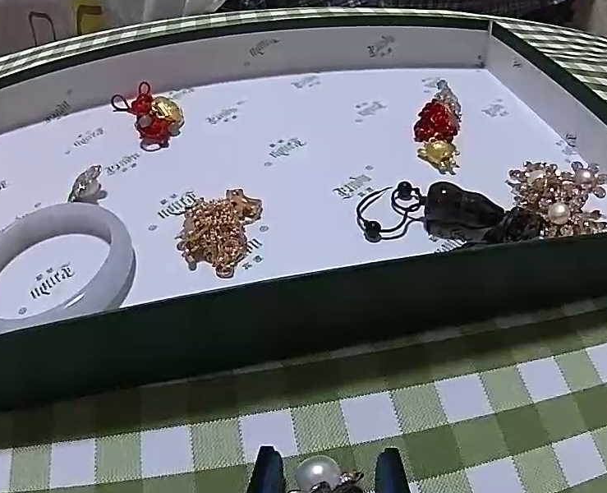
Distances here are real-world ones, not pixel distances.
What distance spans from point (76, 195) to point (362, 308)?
141 millimetres

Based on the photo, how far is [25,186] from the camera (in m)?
0.222

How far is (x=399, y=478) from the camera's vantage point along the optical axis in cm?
9.7

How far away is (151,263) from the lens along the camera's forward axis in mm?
179

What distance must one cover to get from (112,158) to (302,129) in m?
0.094

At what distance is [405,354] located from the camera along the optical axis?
0.492ft

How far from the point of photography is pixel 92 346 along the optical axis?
12.3 cm

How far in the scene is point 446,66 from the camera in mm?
315

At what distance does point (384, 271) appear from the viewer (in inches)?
5.07

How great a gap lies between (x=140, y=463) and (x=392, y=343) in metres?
0.083

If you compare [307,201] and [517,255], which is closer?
[517,255]

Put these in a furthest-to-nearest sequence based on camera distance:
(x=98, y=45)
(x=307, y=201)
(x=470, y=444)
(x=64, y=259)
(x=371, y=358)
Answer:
1. (x=98, y=45)
2. (x=307, y=201)
3. (x=64, y=259)
4. (x=371, y=358)
5. (x=470, y=444)

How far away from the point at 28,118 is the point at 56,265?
0.147 meters

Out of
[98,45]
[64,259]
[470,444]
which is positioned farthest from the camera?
[98,45]

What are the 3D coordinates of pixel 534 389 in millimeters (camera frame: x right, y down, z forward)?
(71, 42, 139)

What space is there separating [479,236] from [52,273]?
0.161m

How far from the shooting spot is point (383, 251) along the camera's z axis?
18.1 centimetres

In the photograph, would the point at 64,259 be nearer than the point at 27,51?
Yes

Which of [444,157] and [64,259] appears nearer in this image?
[64,259]

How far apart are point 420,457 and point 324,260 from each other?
0.078 meters

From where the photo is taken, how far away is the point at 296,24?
0.283 m

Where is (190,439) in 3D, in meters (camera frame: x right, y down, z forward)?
(-0.032, 0.052, 0.129)

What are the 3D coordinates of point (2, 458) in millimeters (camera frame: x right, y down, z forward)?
(-92, 58, 122)
